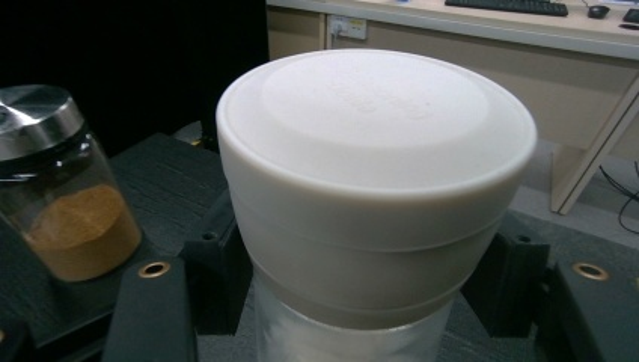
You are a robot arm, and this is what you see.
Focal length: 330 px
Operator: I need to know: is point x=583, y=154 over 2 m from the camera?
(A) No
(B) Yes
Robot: A
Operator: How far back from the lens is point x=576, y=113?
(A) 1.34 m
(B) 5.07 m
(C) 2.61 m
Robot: A
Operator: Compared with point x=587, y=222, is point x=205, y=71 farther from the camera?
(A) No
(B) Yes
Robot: A
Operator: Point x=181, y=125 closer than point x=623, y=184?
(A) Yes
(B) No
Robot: A
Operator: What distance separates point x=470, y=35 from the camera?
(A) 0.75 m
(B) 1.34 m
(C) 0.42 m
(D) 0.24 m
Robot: B
